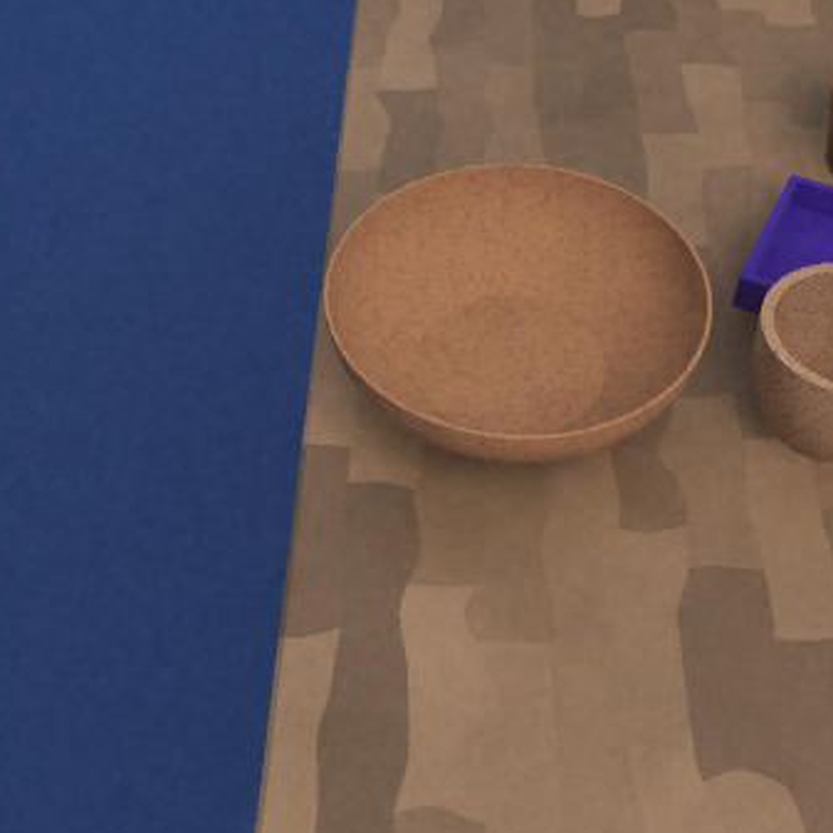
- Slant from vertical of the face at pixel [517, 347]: 90°
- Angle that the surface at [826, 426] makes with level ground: 83°
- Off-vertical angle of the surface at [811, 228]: 90°
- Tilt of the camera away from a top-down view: 39°
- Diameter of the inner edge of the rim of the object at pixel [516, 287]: 12.1 cm
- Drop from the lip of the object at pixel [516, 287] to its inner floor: 3.6 cm
